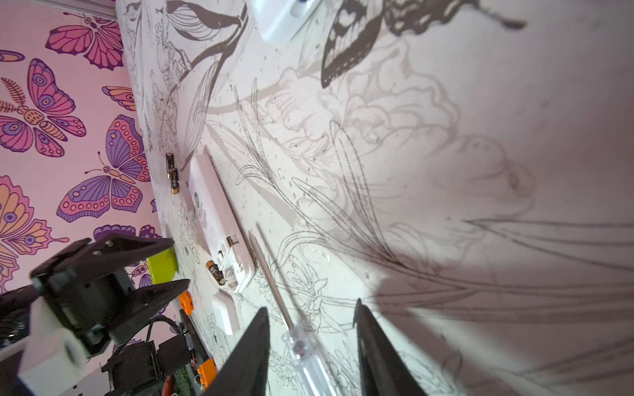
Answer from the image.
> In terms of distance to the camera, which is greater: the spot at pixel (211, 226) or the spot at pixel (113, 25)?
spot at pixel (113, 25)
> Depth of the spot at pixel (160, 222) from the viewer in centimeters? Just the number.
63.5
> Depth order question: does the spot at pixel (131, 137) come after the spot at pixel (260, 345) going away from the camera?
Yes.
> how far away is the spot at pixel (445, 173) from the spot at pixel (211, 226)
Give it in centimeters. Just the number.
19.5
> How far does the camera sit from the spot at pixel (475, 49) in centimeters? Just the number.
5.9
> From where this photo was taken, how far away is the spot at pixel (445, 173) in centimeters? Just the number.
7.0
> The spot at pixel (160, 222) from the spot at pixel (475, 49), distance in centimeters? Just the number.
75.4
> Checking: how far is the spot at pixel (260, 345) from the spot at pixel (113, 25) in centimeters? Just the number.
89.0
